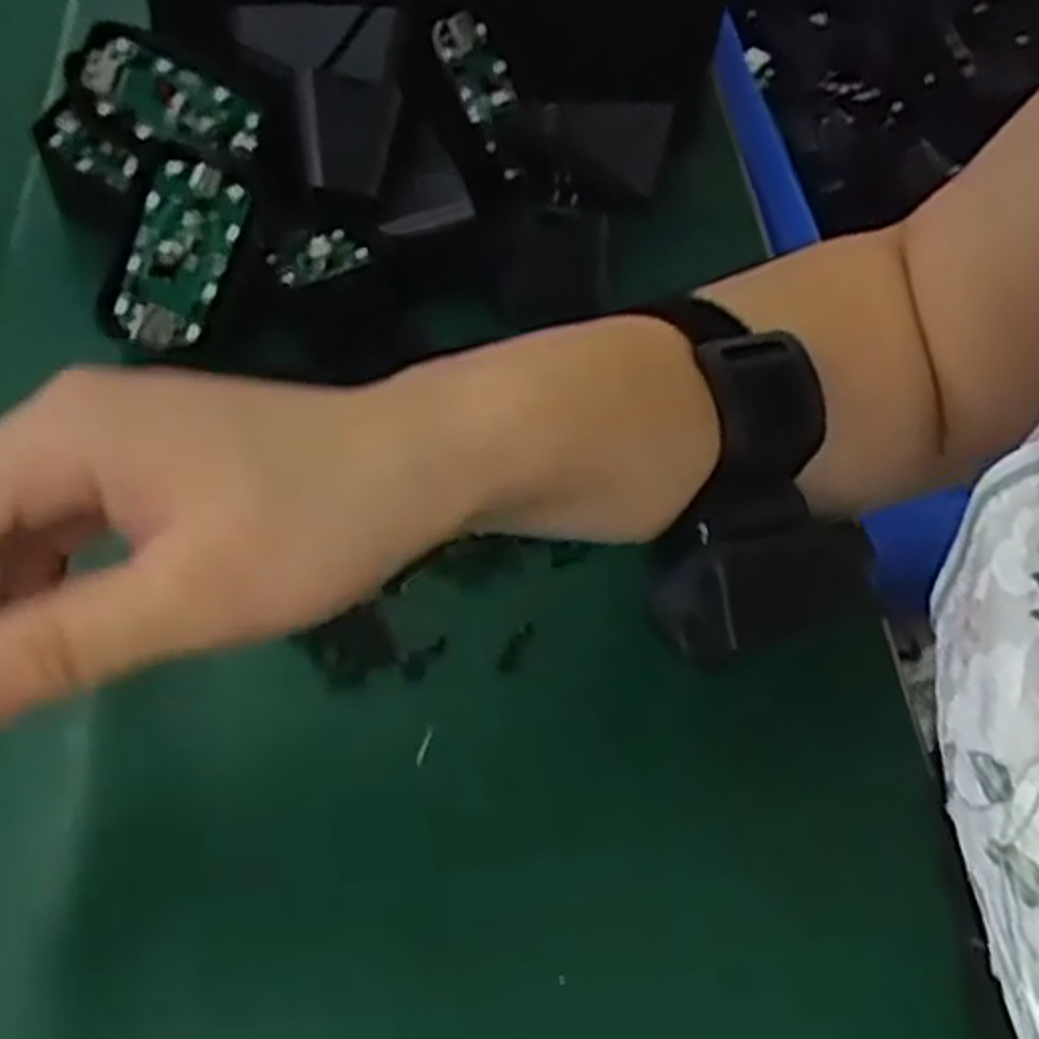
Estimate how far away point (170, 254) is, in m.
0.41
